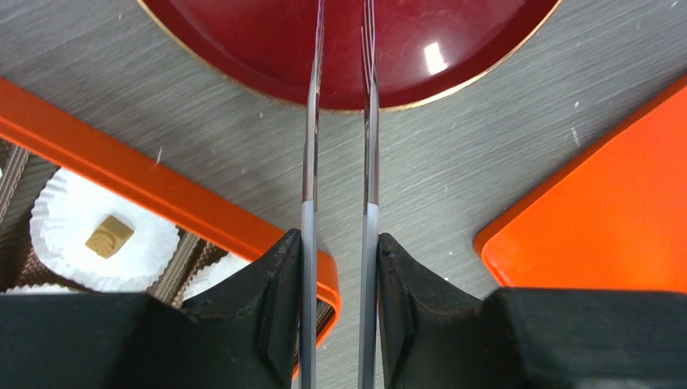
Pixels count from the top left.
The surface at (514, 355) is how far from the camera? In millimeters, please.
35 millimeters.
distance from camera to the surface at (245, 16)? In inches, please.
8.7 inches.
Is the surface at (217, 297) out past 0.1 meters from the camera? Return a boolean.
False
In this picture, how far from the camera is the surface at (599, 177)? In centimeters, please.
27.4 centimeters.
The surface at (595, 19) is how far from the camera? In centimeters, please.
23.9 centimeters.
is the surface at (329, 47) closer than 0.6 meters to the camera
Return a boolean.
True
